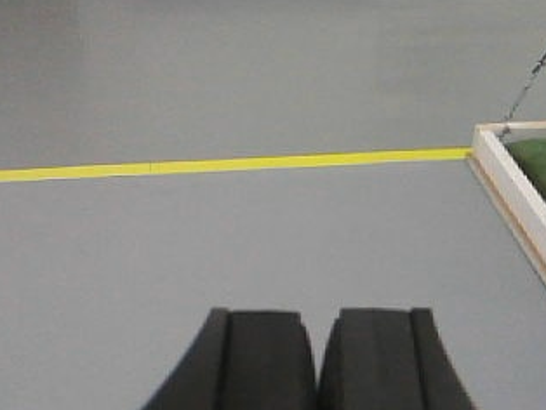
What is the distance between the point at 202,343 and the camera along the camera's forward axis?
14.4 cm

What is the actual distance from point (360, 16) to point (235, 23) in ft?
1.399

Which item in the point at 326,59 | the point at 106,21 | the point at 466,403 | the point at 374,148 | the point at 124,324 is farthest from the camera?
the point at 106,21

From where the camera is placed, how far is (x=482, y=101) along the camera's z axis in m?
2.302

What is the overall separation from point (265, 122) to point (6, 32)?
3.525ft

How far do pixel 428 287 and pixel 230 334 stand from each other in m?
1.492

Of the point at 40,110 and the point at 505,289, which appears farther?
the point at 40,110

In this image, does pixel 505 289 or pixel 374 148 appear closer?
pixel 505 289

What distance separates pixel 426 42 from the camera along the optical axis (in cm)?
268.1

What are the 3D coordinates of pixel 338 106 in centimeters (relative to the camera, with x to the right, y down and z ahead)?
(17.4, -26.2, 228.0)

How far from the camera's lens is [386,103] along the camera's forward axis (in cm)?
229.7

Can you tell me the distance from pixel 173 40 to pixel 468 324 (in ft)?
5.086

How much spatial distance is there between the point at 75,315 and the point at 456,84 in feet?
4.325

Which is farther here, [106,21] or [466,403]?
[106,21]

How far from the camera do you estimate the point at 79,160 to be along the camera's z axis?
6.744ft

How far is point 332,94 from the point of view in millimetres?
2347

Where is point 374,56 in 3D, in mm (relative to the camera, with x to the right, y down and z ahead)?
(309, -453, 2584)

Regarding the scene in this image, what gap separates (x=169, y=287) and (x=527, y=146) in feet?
2.794

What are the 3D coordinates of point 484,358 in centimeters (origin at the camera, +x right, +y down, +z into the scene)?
(35.0, 25.5, 143.0)

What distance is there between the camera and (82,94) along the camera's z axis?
7.788 ft

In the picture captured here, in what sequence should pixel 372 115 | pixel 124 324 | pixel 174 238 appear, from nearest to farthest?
pixel 124 324 < pixel 174 238 < pixel 372 115

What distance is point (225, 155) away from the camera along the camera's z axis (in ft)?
6.755

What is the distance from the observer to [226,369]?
118 mm
